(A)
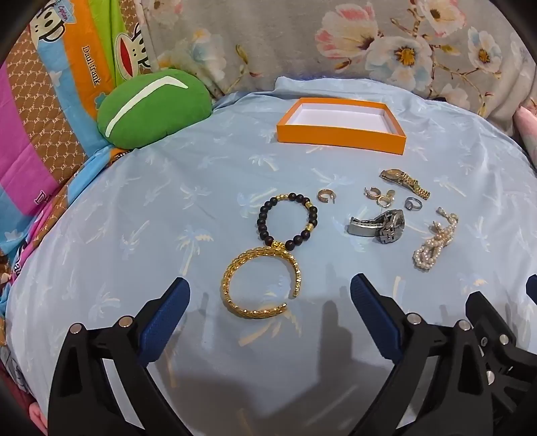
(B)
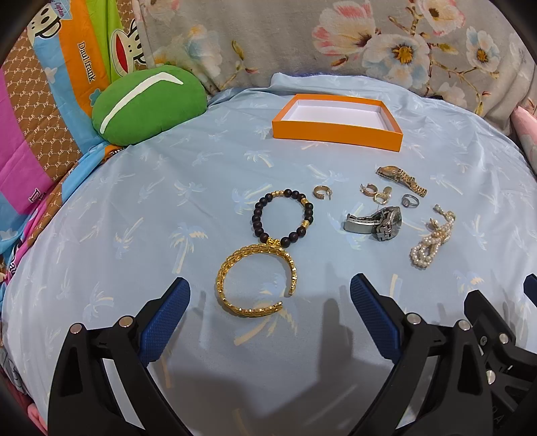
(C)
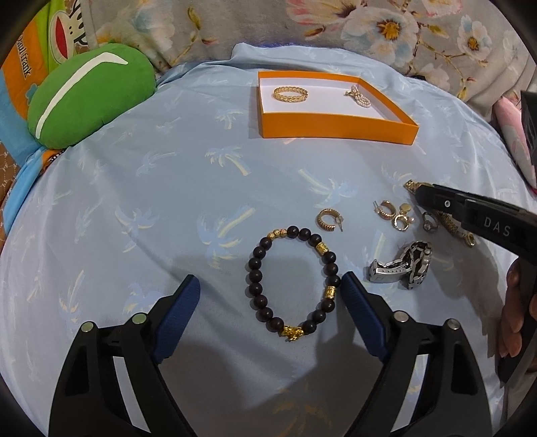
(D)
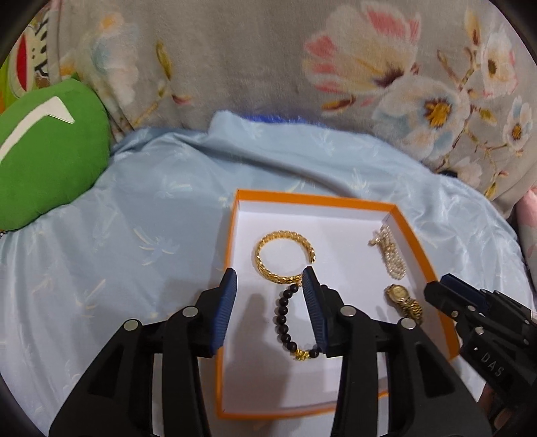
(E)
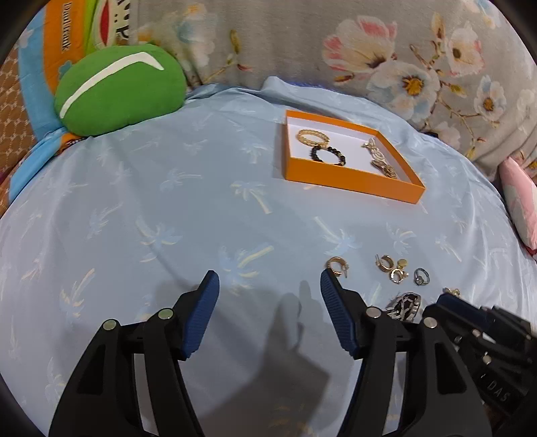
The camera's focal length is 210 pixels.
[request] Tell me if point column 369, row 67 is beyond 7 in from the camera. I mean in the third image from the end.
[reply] Yes
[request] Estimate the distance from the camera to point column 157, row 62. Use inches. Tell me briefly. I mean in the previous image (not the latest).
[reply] 8.8 in, roughly.
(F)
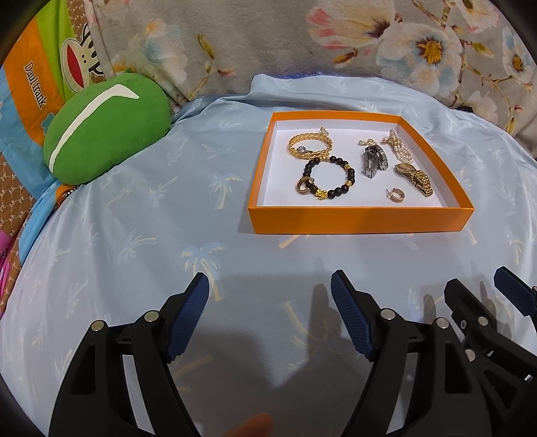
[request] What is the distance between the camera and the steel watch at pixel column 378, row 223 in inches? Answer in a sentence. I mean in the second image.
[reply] The depth is 6.2 in.
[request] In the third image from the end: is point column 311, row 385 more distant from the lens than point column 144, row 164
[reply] No
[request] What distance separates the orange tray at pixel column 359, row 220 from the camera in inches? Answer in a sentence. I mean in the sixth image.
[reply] The camera is 5.7 in from the orange tray at pixel column 359, row 220.
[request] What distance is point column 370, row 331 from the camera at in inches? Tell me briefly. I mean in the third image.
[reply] 2.8 in or so.
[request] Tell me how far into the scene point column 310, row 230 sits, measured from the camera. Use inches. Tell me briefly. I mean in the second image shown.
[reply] Somewhere near 6.9 in.
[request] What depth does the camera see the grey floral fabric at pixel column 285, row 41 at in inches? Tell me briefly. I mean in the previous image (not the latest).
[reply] Close to 14.2 in.
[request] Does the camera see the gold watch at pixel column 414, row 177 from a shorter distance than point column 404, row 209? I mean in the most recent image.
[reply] No
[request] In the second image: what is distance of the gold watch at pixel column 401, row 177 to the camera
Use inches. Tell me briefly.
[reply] 7.9 in, roughly.
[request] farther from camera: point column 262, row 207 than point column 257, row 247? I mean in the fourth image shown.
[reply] Yes
